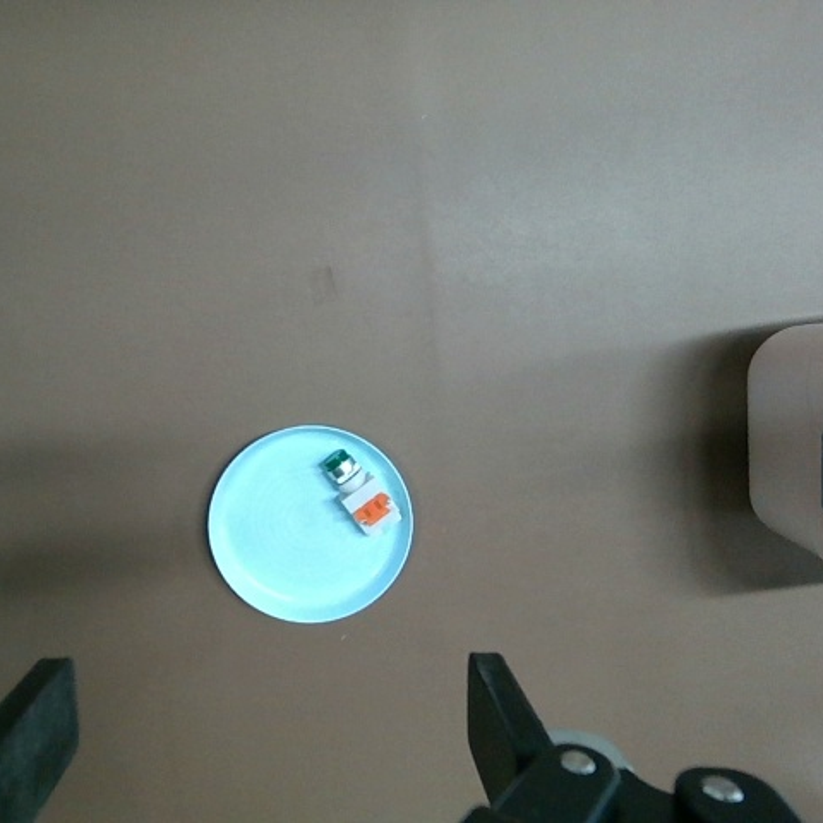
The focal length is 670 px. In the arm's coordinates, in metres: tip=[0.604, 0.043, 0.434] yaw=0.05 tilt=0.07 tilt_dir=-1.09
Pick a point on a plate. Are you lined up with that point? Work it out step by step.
Plate: at (276, 532)
Where the gripper would land: (292, 414)
Offset right in the picture ≈ -0.016 m
Offset up in the picture ≈ -0.108 m
Picture right, in the arm's axes = (cos(yaw), sin(yaw)) = (cos(0.05), sin(0.05)) = (0.999, 0.050)
Picture up, in the arm's axes = (-sin(yaw), cos(yaw)) = (-0.050, 0.999)
Move = offset right × picture right + offset up × picture up = -0.016 × (0.999, 0.050) + (-0.108) × (-0.050, 0.999) = (-0.011, -0.109) m
New position = tip + move = (0.604, 0.043) + (-0.011, -0.109) = (0.593, -0.066) m
Distance to move = √((-0.011)² + (-0.109)²) = 0.110 m
Lined up (within 0.02 m)? 0.110 ≥ 0.02, so no
